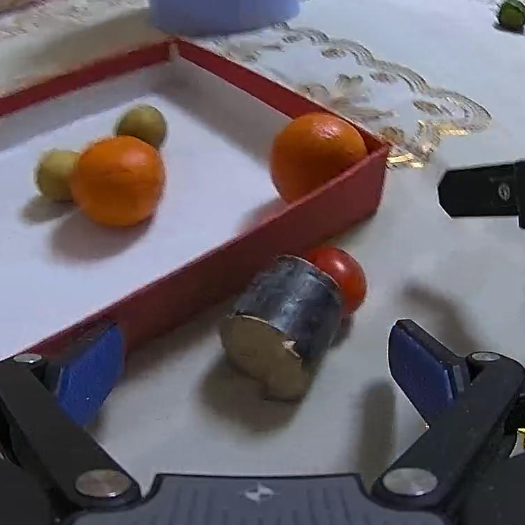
Question: Moving rightward in the image from the orange @ x=120, y=171, is the gripper heading toward or away from the red cherry tomato @ x=330, y=260? Return JSON.
Answer: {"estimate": "toward"}

Question: Numbering the items starting from the image's left edge, which gets number 1, the red cherry tomato @ x=330, y=260 or the orange @ x=120, y=171? Return JSON.
Answer: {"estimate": "the orange"}

